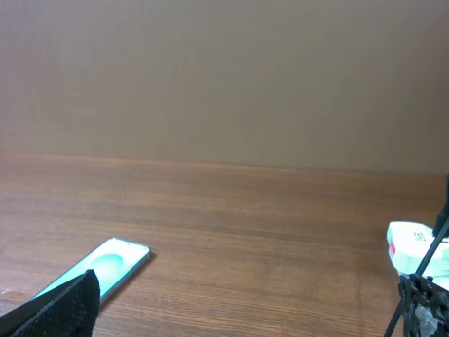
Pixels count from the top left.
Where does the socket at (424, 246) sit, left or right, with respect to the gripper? That's right.
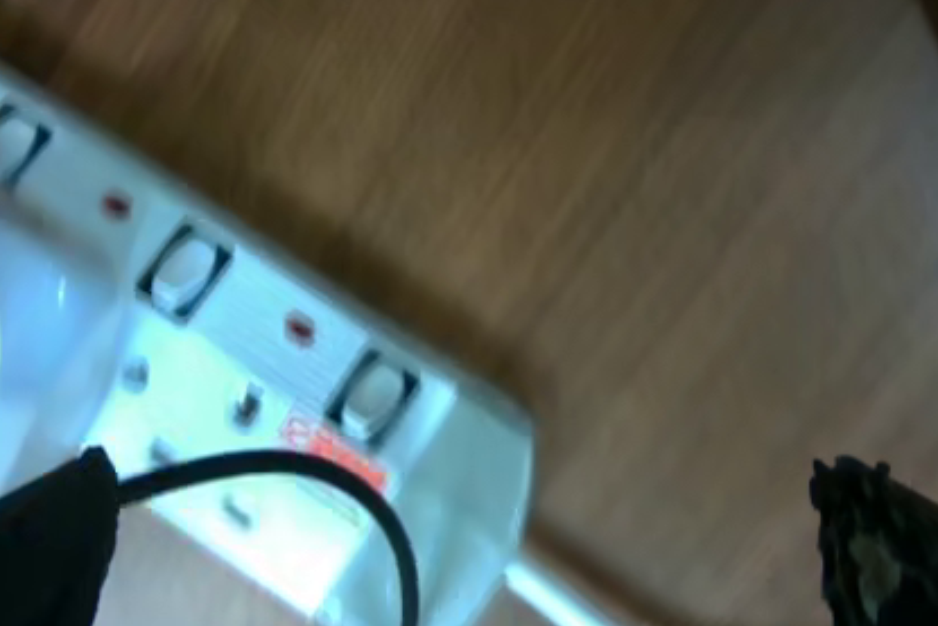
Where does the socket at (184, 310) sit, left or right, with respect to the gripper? That's left.
